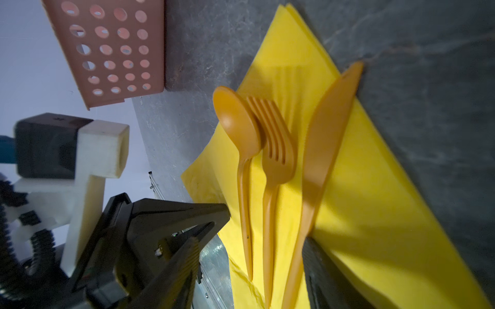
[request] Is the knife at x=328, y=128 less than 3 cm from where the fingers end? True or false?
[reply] False.
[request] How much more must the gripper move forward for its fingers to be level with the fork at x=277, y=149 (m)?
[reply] 0.023 m in the pointing direction.
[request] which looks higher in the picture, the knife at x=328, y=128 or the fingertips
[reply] The knife at x=328, y=128 is higher in the picture.
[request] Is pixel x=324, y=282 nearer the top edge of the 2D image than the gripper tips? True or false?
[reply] False.
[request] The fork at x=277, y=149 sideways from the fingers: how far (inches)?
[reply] Should be 0.6 in right.
